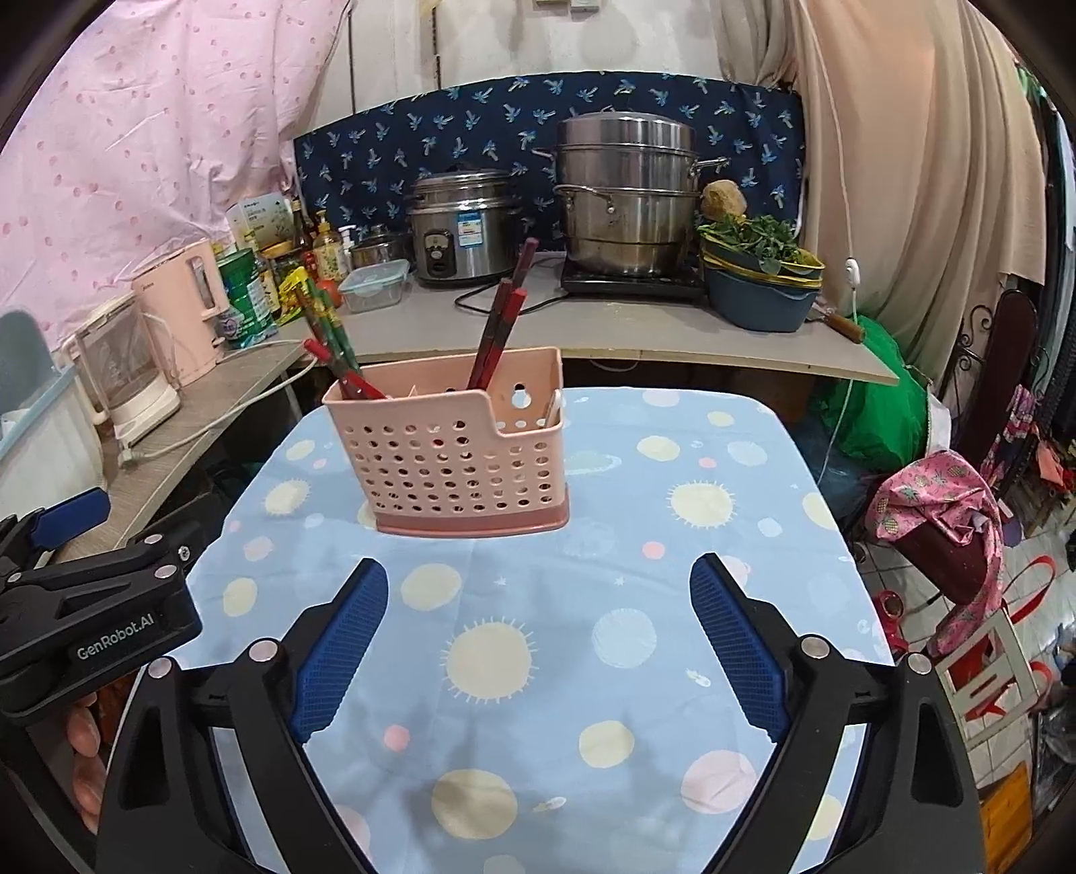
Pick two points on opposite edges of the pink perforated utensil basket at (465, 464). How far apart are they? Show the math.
True size ≈ 16.0 cm
Edges: (440, 357), (456, 537)
Size in the image = √((456 - 440)² + (537 - 357)²) = 181 px
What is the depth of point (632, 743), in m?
0.214
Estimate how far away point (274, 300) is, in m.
0.832
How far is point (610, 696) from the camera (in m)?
0.242
